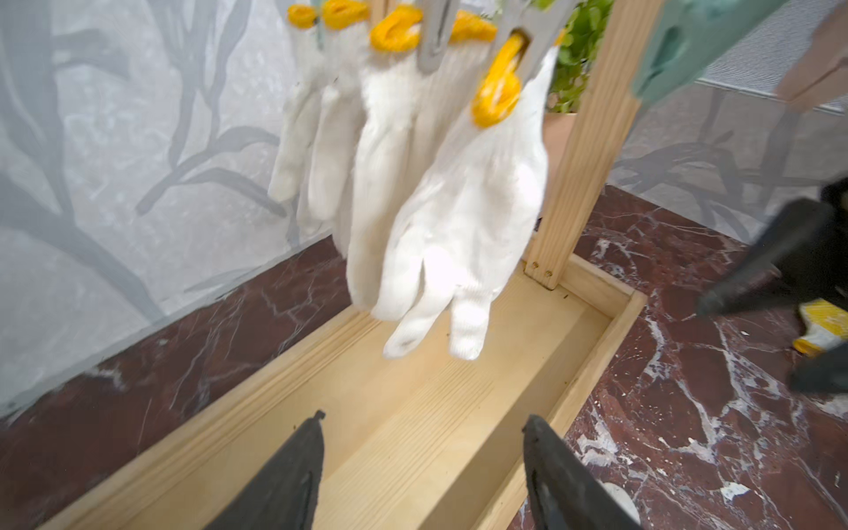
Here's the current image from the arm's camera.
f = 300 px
how far till the fingertips are even with the white glove at 466,217
[centimeters] Tell me briefly.
Something like 8.7 cm.
What's the sideways correction so the jaws line up with the white glove at 466,217 (centimeters)? Answer in a sentence.
It's 2.3 cm right.
Which vertical way does the arm shift, in its camera's picture, to aim straight at the white glove at 466,217? Tell me briefly.
Up, toward the white glove at 466,217.
